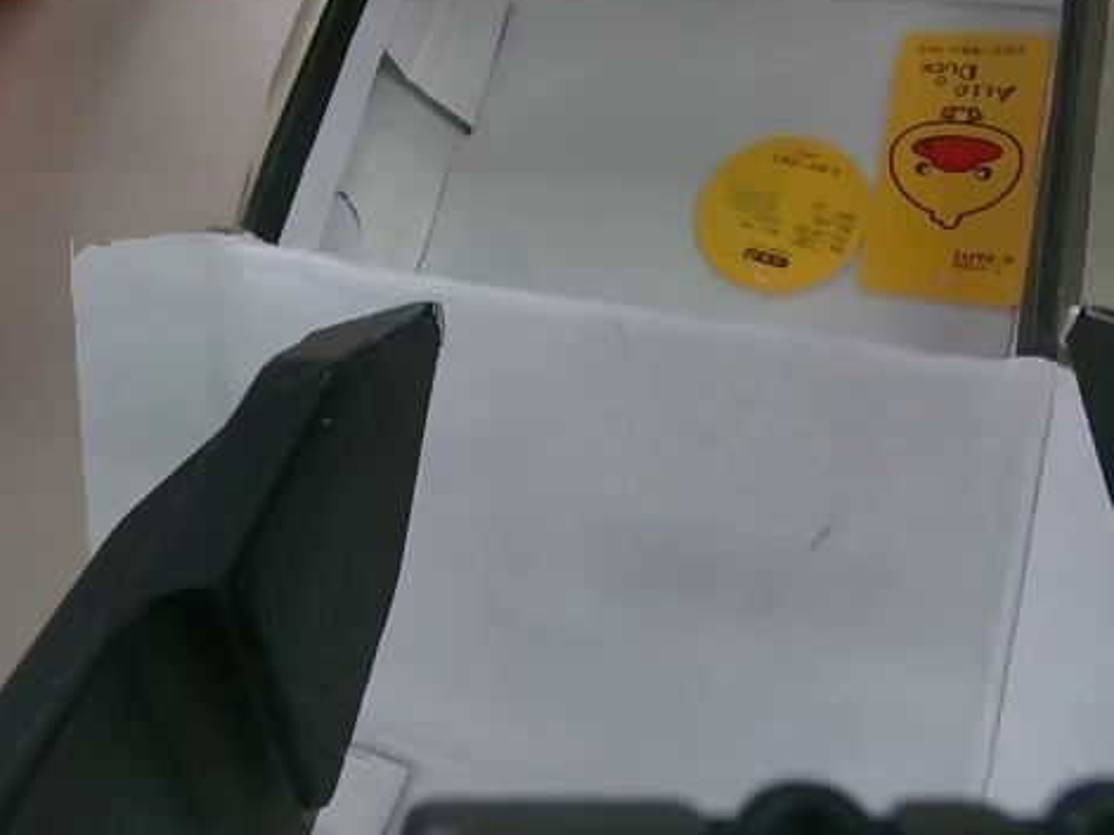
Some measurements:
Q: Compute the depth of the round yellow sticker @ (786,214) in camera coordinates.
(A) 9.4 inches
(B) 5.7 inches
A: (A) 9.4 inches
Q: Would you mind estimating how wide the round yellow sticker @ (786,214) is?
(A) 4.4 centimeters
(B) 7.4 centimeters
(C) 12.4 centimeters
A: (A) 4.4 centimeters
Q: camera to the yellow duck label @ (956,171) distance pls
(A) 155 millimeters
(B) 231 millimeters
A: (B) 231 millimeters
